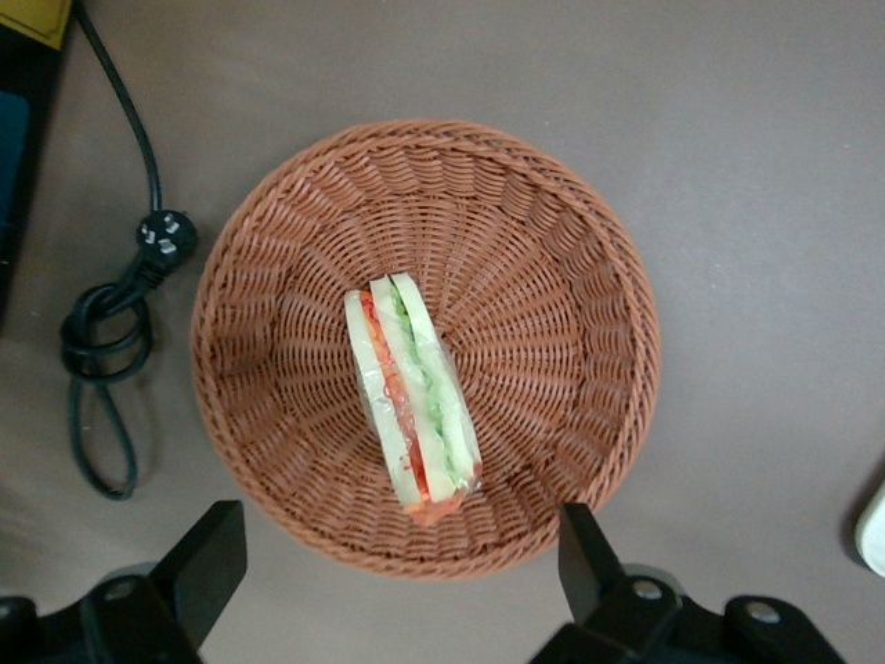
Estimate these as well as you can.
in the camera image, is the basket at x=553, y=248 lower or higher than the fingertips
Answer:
The basket at x=553, y=248 is higher in the camera image.
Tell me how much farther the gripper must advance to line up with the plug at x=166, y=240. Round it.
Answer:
21cm or so.
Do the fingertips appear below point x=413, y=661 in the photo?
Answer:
No.
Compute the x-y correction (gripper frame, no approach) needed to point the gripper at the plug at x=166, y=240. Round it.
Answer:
Go 17cm to the left and 9cm up.
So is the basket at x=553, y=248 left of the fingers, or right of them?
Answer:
Right.
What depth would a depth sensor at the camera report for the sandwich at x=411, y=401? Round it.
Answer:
It's about 30cm away.
